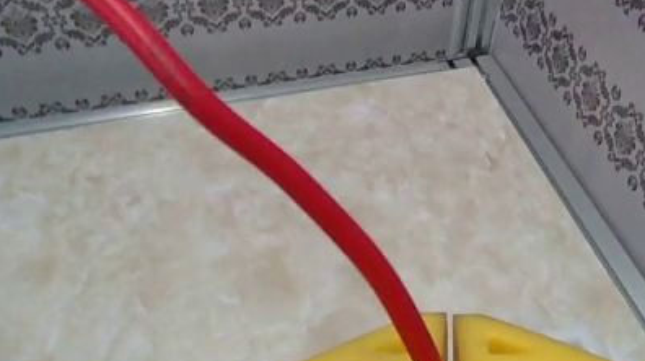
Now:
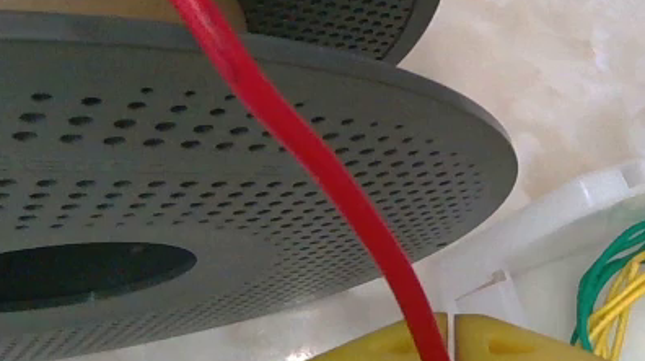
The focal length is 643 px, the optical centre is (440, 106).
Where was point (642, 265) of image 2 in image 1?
out of view
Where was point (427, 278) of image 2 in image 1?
out of view
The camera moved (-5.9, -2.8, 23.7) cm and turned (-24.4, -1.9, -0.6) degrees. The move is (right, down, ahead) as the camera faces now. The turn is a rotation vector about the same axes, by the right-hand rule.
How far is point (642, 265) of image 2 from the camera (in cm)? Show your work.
Same point in image 1: out of view, so can't triangulate
Depth by eye ≈ 22.2 cm
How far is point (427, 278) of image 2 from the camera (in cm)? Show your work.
Same point in image 1: out of view, so can't triangulate
Depth by eye ≈ 23.9 cm
